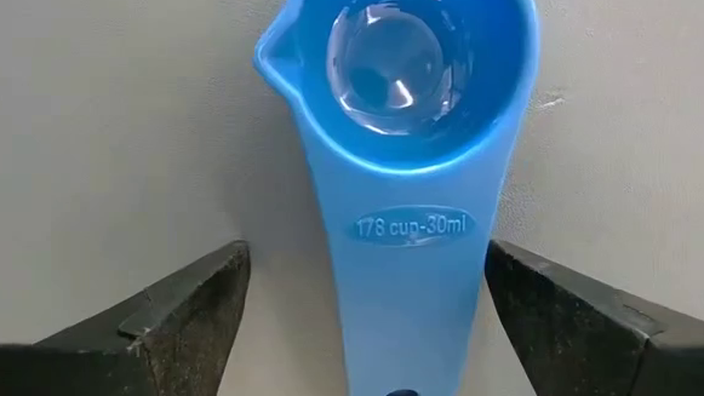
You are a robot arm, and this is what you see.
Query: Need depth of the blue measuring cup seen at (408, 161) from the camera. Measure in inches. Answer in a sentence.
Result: From the viewpoint of this photo, the blue measuring cup seen at (408, 161) is 3.3 inches away.
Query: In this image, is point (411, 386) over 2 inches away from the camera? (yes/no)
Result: yes
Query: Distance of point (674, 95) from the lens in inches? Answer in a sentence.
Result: In this image, the depth of point (674, 95) is roughly 3.9 inches.
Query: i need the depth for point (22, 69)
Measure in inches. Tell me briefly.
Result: In camera coordinates, point (22, 69) has a depth of 3.5 inches.
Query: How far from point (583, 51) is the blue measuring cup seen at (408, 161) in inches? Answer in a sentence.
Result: Measured point to point, the blue measuring cup seen at (408, 161) and point (583, 51) are 2.1 inches apart.
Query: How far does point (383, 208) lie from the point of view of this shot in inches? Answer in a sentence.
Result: Relative to the camera, point (383, 208) sits at a depth of 3.3 inches.
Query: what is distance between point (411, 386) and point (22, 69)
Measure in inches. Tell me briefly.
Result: The Euclidean distance from point (411, 386) to point (22, 69) measures 4.9 inches.
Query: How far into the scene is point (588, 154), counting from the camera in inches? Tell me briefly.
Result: The picture puts point (588, 154) at a depth of 3.9 inches.
